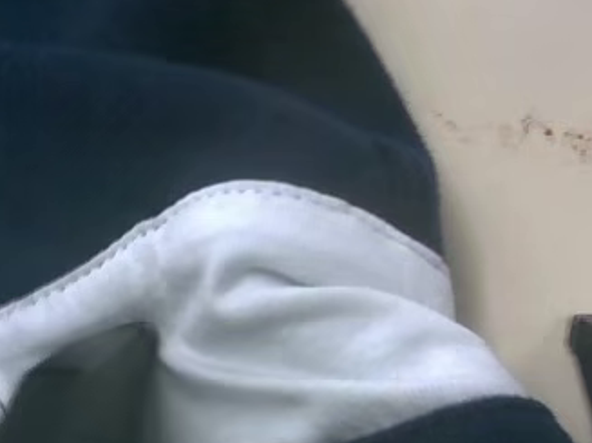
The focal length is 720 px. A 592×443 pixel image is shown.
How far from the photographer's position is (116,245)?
98mm

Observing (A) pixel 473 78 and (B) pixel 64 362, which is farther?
(A) pixel 473 78

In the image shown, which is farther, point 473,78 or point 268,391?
point 473,78

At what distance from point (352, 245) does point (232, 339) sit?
0.020m

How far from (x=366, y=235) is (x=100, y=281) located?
0.118ft

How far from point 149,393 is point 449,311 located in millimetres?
42

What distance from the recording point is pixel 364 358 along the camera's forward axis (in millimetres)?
88

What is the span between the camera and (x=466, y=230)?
0.114 metres

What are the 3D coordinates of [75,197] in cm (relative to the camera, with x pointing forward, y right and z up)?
(10.4, -3.2, 0.3)

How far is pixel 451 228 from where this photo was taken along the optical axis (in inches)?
4.51

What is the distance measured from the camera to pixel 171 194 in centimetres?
10.4

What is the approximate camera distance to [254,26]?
0.376 feet

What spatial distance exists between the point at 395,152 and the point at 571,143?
30mm

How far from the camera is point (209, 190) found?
0.096 metres

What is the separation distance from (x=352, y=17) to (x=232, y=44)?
2.3 cm

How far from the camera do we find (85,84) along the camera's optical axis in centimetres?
10.4

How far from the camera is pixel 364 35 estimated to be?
0.405 feet

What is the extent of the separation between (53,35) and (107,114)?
1.9cm

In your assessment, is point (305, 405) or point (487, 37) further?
point (487, 37)

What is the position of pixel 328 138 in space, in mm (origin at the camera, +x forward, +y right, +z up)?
(104, 5, 12)

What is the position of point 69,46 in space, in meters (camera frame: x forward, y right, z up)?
(0.112, -0.035, 0.027)
